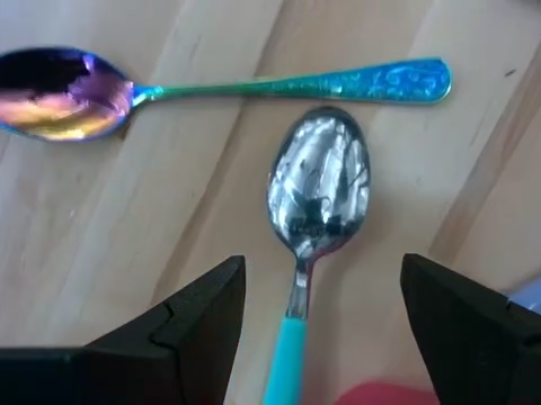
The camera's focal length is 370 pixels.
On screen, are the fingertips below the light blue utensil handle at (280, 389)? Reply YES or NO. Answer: NO.
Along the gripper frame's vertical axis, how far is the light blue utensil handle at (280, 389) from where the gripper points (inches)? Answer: Down: 2.5 inches.
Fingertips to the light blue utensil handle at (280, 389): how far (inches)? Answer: 2.7 inches.
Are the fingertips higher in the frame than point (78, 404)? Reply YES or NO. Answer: YES.
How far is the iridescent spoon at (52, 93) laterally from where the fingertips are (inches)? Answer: Left: 3.8 inches.
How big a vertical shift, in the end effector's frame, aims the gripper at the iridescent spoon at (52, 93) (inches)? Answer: Up: 1.9 inches.
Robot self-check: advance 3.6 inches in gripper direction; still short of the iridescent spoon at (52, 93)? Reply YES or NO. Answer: NO.
